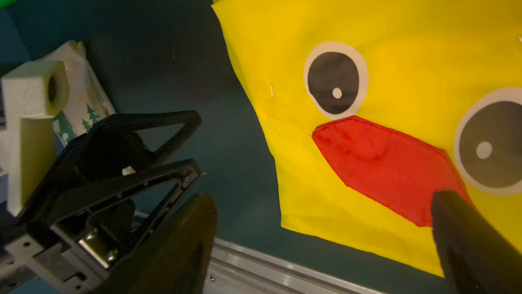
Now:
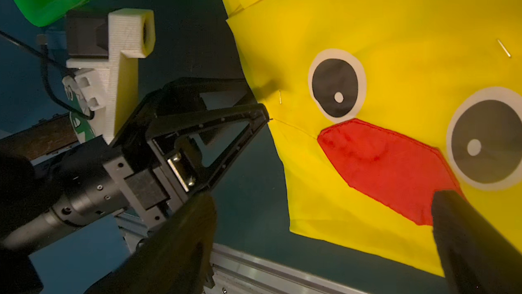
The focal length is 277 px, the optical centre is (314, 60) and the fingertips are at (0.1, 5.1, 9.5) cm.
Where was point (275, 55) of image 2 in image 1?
[267, 46]
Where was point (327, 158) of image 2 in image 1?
[322, 155]
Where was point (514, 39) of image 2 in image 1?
out of view
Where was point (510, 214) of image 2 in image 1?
[518, 219]
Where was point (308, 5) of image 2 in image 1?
out of view
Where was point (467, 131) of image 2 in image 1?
[477, 133]
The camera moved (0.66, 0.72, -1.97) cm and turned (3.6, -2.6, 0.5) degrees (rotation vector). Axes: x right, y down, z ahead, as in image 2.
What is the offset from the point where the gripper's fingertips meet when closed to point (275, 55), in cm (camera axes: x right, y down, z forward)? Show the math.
In image 1: (267, 46)
Lens distortion: small
With the camera's turn undone = (267, 46) rotated by (-3.6, 2.6, -0.5) degrees = (280, 64)
Disparity in y = 64 - 55 = 9 px, too small to triangulate
Estimated depth ≈ 23.2 cm
Right of the camera = (x - centre x) · depth / focal length = (275 - 314) · 23.2 / 277 = -3.3 cm
Down from the camera = (y - centre y) · depth / focal length = (55 - 60) · 23.2 / 277 = -0.4 cm
Offset = (right, down, depth) - fingertips = (-3.3, -0.4, 23.2) - (0.1, 5.1, 9.5) = (-3.4, -5.5, 13.7) cm
Would the fingertips close on that exact spot? no
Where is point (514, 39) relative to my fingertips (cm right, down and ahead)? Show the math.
In image 1: out of view, so can't triangulate
Estimated depth ≈ 14.3 cm
Right of the camera = (x - centre x) · depth / focal length = (514 - 314) · 14.3 / 277 = 10.3 cm
Down from the camera = (y - centre y) · depth / focal length = (39 - 60) · 14.3 / 277 = -1.1 cm
Offset = (right, down, depth) - fingertips = (10.3, -1.1, 14.3) - (0.1, 5.1, 9.5) = (10.2, -6.2, 4.8) cm
Would the fingertips close on that exact spot? no
